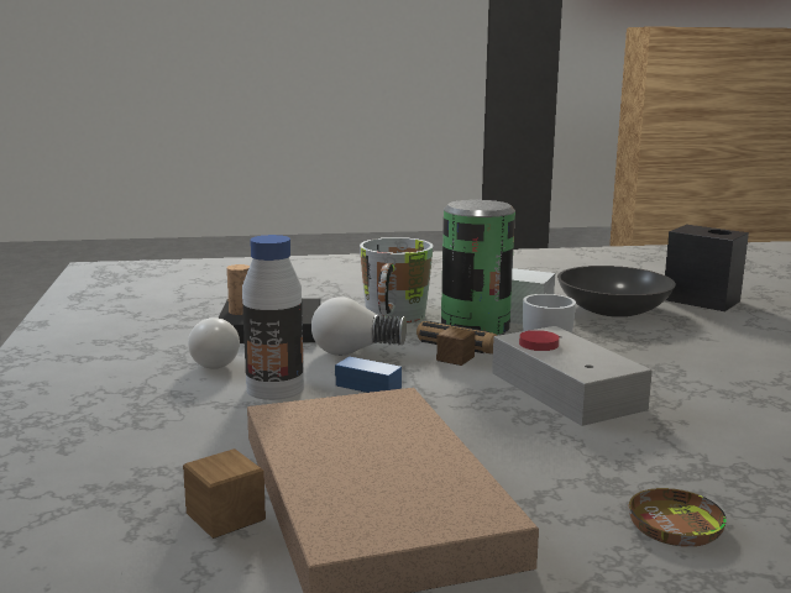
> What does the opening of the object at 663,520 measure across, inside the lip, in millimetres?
51
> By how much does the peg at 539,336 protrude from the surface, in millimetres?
7
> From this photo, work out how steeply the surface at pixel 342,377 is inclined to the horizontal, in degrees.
90
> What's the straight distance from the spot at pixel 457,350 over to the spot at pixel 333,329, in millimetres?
108
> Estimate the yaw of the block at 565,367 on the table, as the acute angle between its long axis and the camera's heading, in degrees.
27
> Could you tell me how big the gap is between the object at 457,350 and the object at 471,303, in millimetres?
38
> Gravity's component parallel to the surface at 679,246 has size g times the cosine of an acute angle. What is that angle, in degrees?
0
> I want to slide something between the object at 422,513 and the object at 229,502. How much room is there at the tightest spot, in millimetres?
6
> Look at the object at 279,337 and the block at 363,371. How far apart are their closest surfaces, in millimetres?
25
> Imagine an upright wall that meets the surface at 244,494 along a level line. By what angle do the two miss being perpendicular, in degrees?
90
